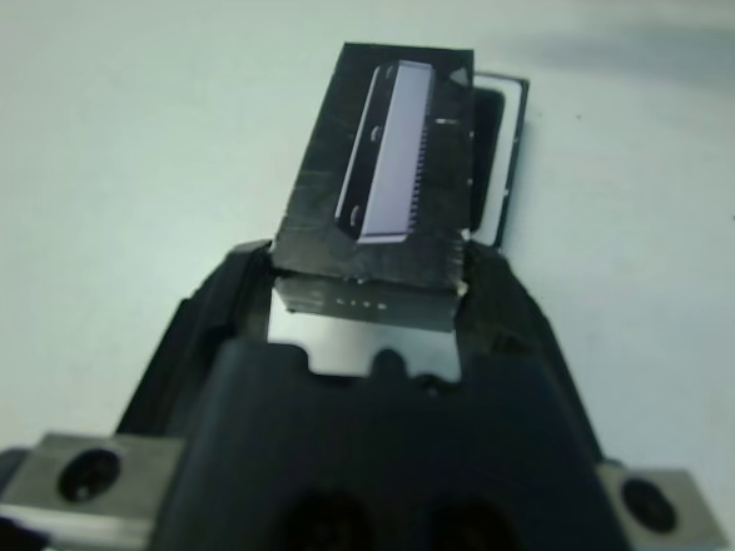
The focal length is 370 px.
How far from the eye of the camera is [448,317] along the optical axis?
10.3 cm

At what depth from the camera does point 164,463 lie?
49 mm

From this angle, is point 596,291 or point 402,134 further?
point 596,291

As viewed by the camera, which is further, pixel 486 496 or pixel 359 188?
pixel 359 188

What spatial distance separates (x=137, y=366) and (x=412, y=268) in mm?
141

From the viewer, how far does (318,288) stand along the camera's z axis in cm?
10.3

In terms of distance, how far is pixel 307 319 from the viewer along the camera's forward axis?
0.543ft

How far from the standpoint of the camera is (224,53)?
0.277m

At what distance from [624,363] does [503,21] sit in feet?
0.844

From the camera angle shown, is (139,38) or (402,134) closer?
(402,134)

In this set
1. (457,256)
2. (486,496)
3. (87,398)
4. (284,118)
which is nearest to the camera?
(486,496)

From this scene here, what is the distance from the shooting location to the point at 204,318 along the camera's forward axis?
7.6 cm

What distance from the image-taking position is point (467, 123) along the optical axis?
0.405 ft

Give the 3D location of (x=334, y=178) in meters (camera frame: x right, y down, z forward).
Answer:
(-0.010, -0.030, 0.114)

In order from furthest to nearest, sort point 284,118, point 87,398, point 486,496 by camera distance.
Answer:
point 284,118 → point 87,398 → point 486,496

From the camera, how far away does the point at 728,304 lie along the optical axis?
0.522ft

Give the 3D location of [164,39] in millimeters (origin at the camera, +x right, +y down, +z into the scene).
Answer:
(-160, -186, 289)

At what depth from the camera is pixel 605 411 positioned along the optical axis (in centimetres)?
14.1

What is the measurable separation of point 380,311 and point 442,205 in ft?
0.116

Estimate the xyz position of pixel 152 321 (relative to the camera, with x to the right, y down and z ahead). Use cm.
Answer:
(-10.3, 2.2, 17.5)

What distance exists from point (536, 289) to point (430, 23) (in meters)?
0.231

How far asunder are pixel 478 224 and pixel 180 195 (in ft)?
0.543

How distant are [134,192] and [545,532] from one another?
9.70 inches
